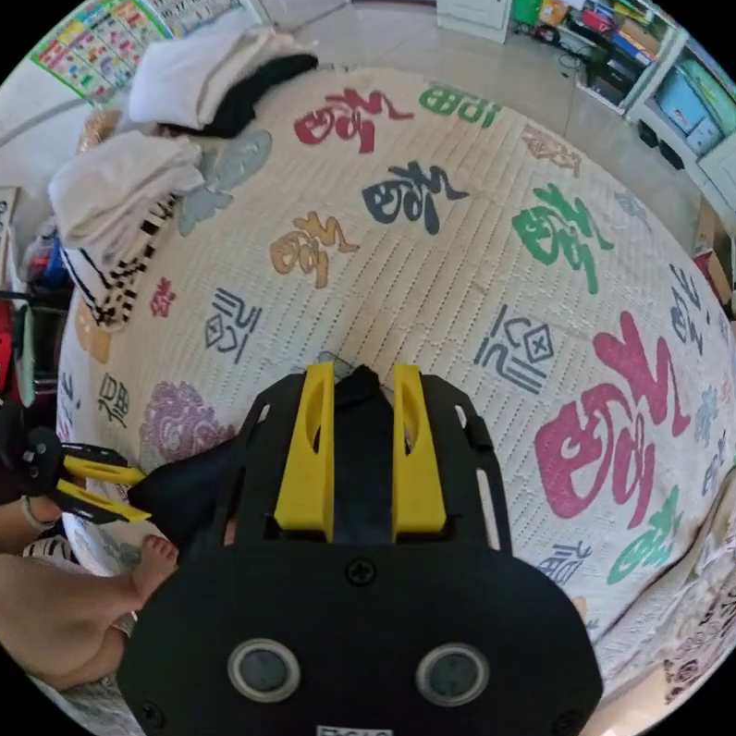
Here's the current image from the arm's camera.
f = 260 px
Q: For the log: distance between the surface at (189, 316) and the surface at (472, 239)?
A: about 25.8 cm
Q: What's the distance from my viewpoint to the surface at (490, 251)?
A: about 18.0 cm
Q: Identify the one closer to the camera: the surface at (189, 316) or the surface at (500, 416).
A: the surface at (500, 416)
Q: Tell me the distance from the viewpoint to the surface at (472, 239).
A: about 18.2 cm
Q: Taking depth into account, what's the distance between the surface at (323, 335) and the surface at (500, 416)?
A: about 14.7 cm
